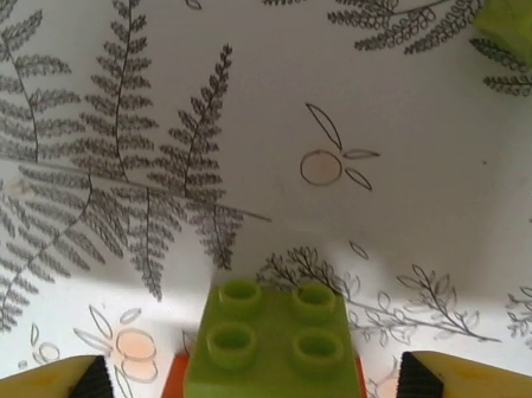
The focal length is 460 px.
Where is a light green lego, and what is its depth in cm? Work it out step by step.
Location: (276, 378)
Edge pixels: (188, 366), (360, 379)
Span in pixels = √((360 - 188)² + (379 - 366)²) = 172 px
True span ≈ 3.1 cm
Depth = focal length × true span / span in pixels = 460 × 3.1 / 172 = 8.3 cm
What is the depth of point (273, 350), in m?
0.089
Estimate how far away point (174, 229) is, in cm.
10.5
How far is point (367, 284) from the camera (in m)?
0.107
